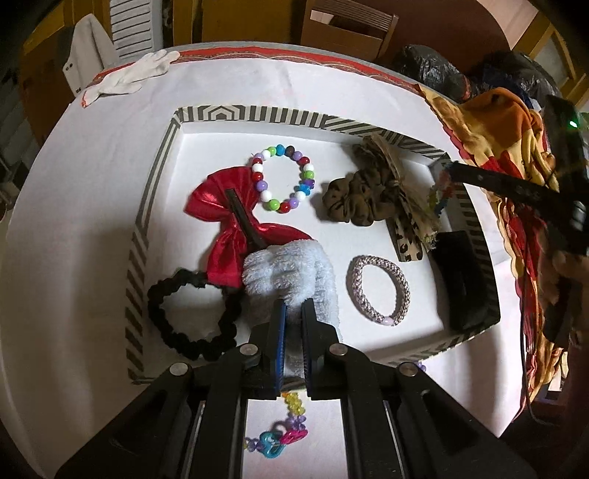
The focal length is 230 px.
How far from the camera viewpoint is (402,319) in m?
0.172

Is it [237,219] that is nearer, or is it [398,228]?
[237,219]

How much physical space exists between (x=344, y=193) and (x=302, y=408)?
0.566 feet

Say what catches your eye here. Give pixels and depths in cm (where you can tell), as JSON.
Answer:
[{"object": "striped tray", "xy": [142, 258], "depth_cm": 12.5}, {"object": "beaded bracelet", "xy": [284, 179]}, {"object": "leopard scrunchie", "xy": [357, 201], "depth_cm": 17.7}, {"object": "coloured charm bracelet", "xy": [274, 437]}, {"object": "pink braided band", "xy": [379, 291]}, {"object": "fluffy white scrunchie", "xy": [291, 275], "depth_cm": 12.2}]

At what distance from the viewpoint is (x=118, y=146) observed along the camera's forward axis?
175mm

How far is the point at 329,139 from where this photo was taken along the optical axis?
0.224 metres

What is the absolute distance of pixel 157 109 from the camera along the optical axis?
20.5 centimetres

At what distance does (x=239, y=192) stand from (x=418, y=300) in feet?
0.603

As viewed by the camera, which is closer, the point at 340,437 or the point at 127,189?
the point at 340,437

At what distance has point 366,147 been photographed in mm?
216

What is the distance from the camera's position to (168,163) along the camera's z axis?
0.162m

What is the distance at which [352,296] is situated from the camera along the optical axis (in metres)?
0.172

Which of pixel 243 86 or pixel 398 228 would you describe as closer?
pixel 398 228

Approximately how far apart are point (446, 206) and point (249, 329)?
27.2cm

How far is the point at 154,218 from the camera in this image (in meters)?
0.145

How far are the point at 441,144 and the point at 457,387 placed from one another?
0.383 meters

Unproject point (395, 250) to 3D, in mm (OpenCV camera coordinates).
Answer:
(95, 3, 198)

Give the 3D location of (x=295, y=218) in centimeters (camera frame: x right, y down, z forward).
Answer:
(0.0, -2.4, 18.5)
